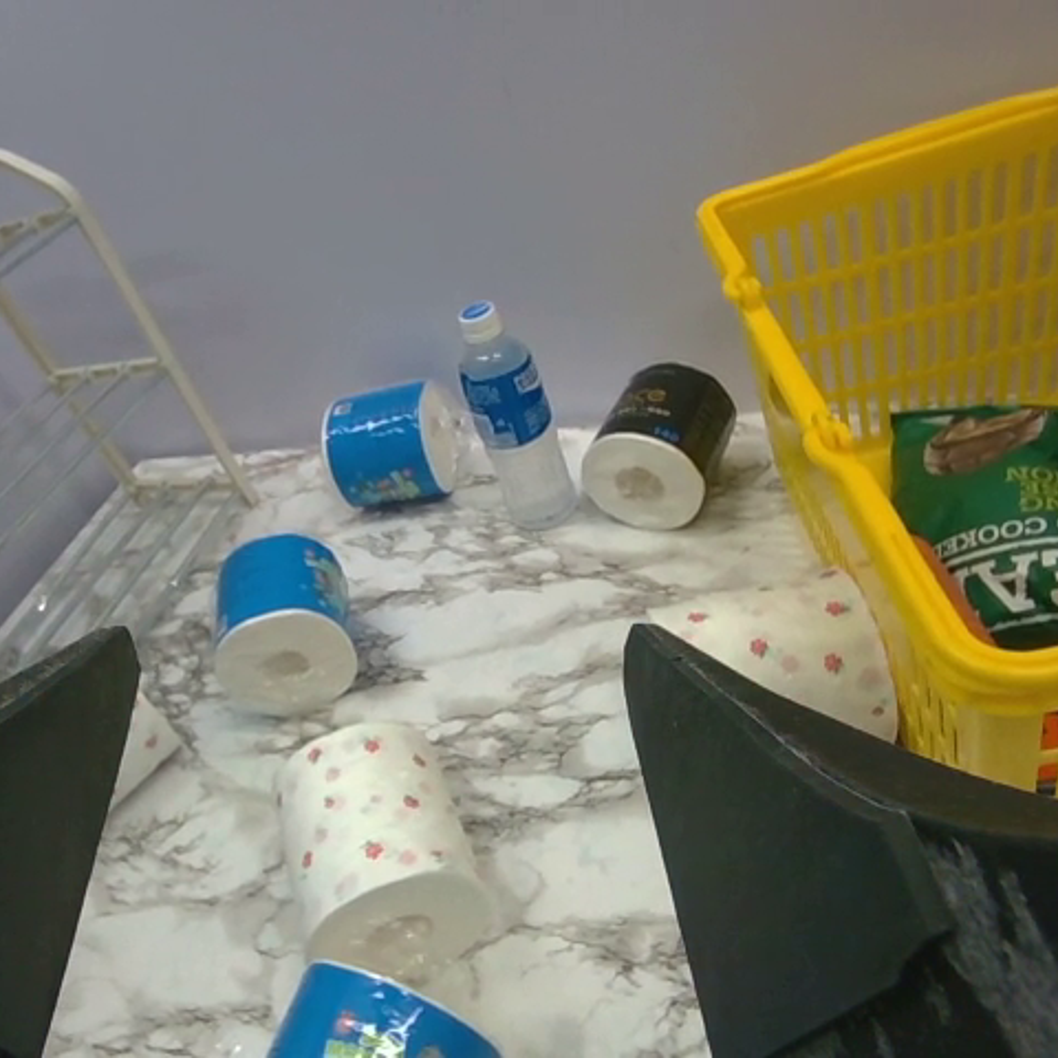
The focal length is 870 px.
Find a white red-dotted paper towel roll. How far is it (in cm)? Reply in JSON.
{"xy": [395, 902], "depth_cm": 46.3}
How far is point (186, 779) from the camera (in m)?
0.70
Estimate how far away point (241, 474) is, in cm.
95.6
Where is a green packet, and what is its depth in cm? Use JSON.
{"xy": [992, 486], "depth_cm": 53.9}
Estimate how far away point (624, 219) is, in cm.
72.7
